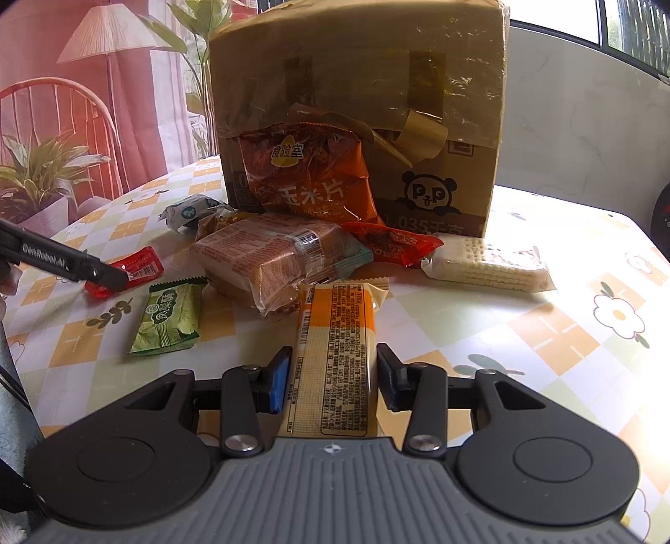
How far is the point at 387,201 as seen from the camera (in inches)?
10.60

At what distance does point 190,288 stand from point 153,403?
0.151 meters

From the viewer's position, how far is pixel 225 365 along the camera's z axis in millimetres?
171

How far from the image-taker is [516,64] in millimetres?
964

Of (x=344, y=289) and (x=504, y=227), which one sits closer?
(x=344, y=289)

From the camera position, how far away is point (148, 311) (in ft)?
0.626

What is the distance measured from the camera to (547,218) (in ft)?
1.071

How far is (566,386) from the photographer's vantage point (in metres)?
0.137

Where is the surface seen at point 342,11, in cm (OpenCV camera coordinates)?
(0.8, -21.1, 18.1)

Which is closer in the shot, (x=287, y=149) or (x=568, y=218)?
(x=287, y=149)

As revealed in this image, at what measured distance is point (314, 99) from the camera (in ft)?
0.787

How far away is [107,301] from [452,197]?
314mm

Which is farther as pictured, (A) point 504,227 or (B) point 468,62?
(A) point 504,227

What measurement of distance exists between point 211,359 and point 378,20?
268 millimetres

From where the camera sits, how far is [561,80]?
909 mm

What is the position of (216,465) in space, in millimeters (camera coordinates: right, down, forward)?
(-22, 36, 50)

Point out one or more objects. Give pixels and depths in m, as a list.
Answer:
- brown wrapped loaf (272,255): 0.189 m
- taped cardboard box (360,84): 0.217 m
- wafer pack (486,264): 0.211 m
- green packet (168,318): 0.183 m
- orange chip bag (310,176): 0.217 m
- long orange-and-cream snack bar (335,352): 0.120 m

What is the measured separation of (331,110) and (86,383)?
283 mm
